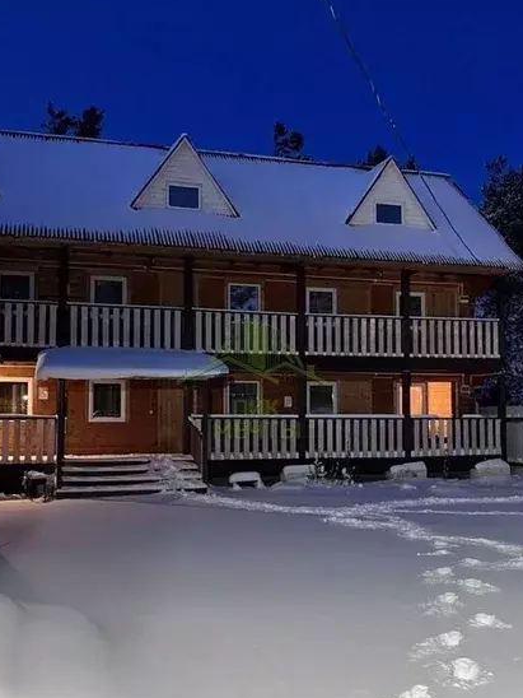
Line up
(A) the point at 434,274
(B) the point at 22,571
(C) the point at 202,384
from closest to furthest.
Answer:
(B) the point at 22,571, (C) the point at 202,384, (A) the point at 434,274

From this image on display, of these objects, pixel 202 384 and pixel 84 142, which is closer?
pixel 202 384

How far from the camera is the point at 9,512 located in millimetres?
11023

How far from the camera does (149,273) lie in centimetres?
1777

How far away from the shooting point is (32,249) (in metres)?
16.6

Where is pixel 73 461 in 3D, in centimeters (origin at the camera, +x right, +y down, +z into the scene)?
(-387, 232, 1414)

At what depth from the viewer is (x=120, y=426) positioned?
17299 millimetres

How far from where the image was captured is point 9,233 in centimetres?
1520

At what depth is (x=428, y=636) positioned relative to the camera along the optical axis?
5055mm

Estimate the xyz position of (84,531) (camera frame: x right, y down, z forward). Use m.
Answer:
(-2.36, 2.43, 9.14)

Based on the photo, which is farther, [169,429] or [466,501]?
[169,429]

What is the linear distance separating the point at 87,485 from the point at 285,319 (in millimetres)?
6311

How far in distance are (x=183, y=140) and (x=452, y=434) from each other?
1015 centimetres

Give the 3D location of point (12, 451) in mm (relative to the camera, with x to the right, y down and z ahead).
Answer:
(-4962, 2039, 13688)

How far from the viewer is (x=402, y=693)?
4121 millimetres

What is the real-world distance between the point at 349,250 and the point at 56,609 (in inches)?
527

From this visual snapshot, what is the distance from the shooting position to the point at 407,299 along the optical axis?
709 inches

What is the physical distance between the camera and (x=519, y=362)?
2973cm

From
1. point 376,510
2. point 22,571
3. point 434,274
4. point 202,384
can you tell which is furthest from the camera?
point 434,274

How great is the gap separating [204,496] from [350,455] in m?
4.66

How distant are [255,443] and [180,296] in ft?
14.4

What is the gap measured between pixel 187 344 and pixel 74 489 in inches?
180
